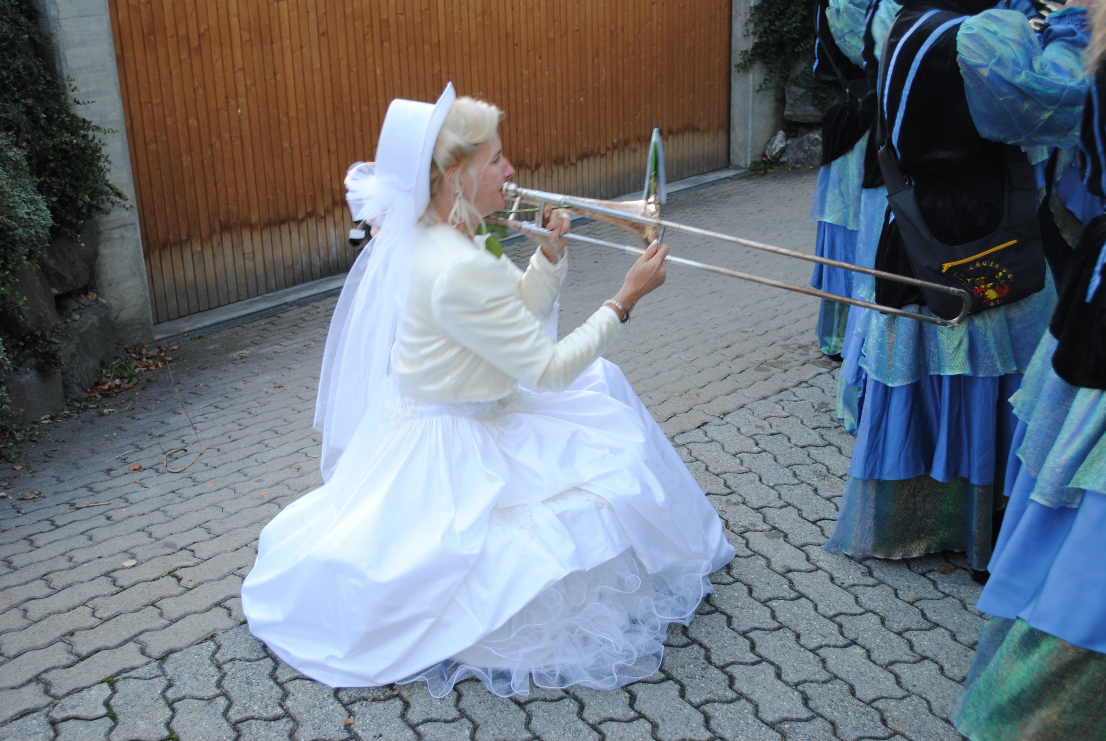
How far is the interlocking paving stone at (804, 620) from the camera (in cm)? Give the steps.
Endpoints: (770, 603), (848, 641)
Physical size ≈ 26.7 cm
Size in pixels = √((848 - 770)² + (641 - 603)²) = 87 px
Focal length ≈ 950 px
Depth = focal length · physical size / size in pixels = 950 · 26.7 / 87 = 291.6 cm
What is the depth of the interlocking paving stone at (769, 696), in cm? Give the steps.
Endpoints: (727, 668), (812, 714)
Physical size ≈ 26.8 cm
Size in pixels = √((812 - 727)² + (714 - 668)²) = 97 px
Depth = focal length · physical size / size in pixels = 950 · 26.8 / 97 = 262.5 cm
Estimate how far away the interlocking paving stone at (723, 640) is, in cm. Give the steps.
Endpoints: (698, 615), (740, 663)
Physical size ≈ 19.1 cm
Size in pixels = √((740 - 698)² + (663 - 615)²) = 64 px
Depth = focal length · physical size / size in pixels = 950 · 19.1 / 64 = 283.5 cm
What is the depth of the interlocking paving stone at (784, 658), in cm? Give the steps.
Endpoints: (749, 634), (828, 678)
Physical size ≈ 26.7 cm
Size in pixels = √((828 - 749)² + (678 - 634)²) = 90 px
Depth = focal length · physical size / size in pixels = 950 · 26.7 / 90 = 281.8 cm
